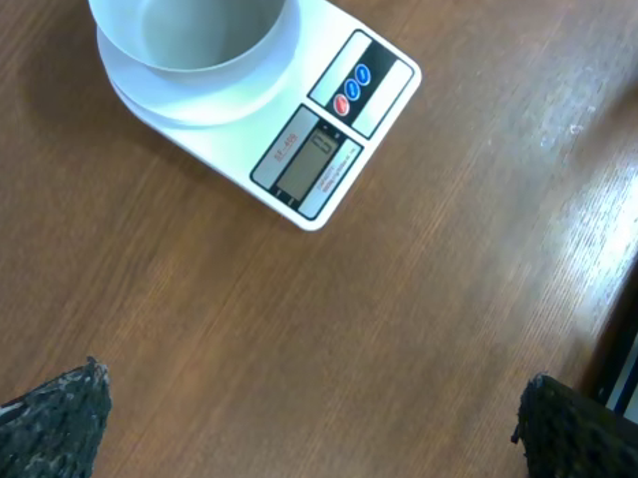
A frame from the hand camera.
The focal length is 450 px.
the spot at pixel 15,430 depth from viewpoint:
67 mm
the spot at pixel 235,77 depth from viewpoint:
286 mm
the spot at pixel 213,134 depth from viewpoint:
311 mm
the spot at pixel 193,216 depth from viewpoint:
326 mm
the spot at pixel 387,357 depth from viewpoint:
313 mm
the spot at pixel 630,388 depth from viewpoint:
297 mm
